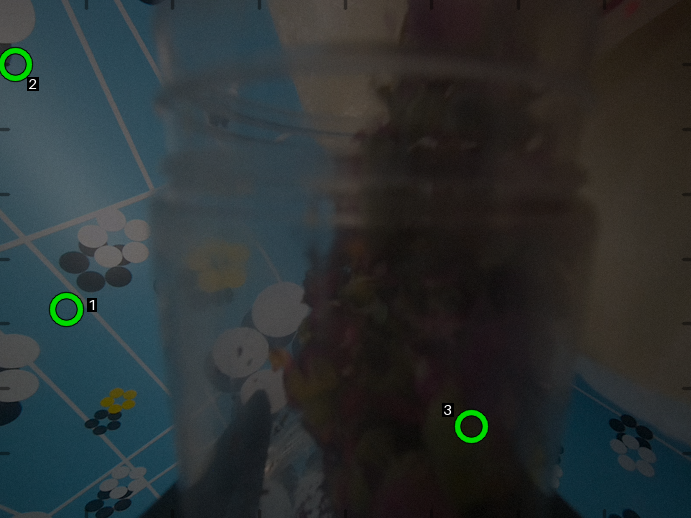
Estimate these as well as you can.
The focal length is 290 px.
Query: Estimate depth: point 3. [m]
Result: 0.077 m
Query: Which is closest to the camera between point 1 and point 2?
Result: point 2
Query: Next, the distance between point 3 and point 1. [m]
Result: 0.457 m
